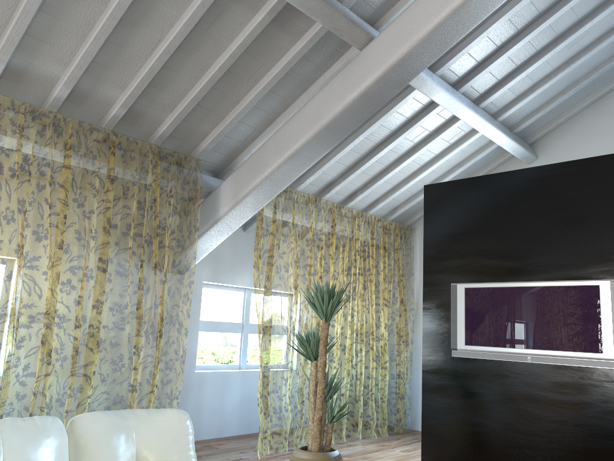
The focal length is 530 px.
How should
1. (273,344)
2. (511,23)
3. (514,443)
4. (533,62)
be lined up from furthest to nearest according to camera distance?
(273,344)
(533,62)
(511,23)
(514,443)

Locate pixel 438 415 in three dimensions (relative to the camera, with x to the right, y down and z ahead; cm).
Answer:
(116, 163, 470)

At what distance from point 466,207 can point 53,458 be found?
3958 millimetres

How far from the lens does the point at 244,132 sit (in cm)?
473

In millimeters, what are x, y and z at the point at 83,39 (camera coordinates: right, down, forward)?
(-1466, -1254, 3490)

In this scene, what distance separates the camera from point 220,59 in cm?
392

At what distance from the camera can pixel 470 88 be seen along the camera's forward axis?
16.8ft

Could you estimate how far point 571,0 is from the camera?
4.39 m

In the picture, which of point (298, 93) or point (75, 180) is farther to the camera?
point (75, 180)

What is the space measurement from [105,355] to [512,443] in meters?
6.76

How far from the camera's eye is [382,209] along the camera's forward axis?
22.1ft

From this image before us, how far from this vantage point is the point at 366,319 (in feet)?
43.5

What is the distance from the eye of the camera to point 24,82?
3641mm

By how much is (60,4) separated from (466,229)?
3615 millimetres

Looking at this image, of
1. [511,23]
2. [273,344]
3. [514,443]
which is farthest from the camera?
[273,344]

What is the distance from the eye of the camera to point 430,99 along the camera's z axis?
5088 mm

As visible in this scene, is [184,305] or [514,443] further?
[184,305]

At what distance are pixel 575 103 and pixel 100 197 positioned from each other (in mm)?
7607

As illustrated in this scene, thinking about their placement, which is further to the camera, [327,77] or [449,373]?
[449,373]

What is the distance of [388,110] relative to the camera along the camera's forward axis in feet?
16.3

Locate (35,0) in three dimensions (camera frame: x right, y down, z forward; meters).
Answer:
(-1.59, -1.35, 3.11)

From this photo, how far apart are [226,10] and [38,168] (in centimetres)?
675

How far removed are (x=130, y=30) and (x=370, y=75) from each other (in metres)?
1.66
